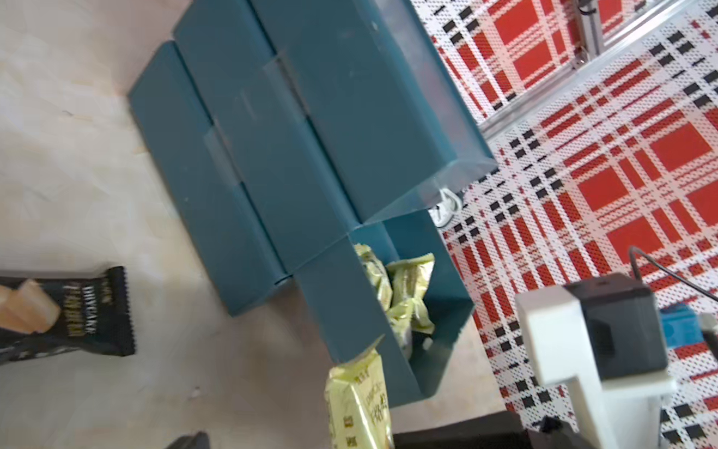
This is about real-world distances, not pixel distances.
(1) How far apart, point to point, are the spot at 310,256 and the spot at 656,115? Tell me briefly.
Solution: The distance is about 80.7 cm.
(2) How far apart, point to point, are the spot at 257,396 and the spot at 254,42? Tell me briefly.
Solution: The distance is about 25.2 cm.
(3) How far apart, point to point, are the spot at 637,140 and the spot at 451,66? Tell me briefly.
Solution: The distance is about 39.9 cm.
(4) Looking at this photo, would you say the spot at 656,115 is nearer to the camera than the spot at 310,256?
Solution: no
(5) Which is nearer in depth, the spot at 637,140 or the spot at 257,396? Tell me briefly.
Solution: Closer: the spot at 257,396
